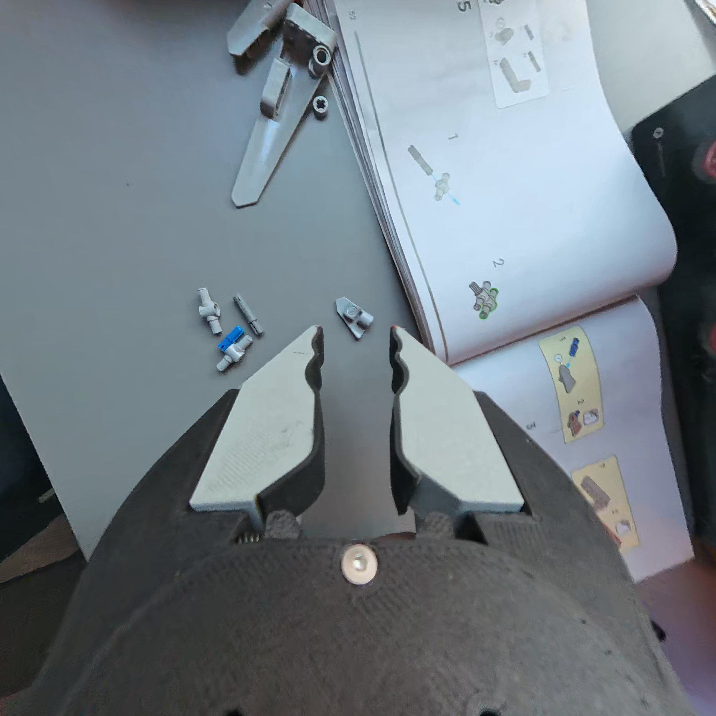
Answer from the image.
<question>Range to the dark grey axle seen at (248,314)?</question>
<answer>16.2 cm</answer>
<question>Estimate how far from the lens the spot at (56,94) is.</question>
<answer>14.4 cm</answer>
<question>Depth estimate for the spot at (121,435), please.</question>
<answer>17.0 cm</answer>
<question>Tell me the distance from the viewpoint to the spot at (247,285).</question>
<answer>16.3 cm</answer>
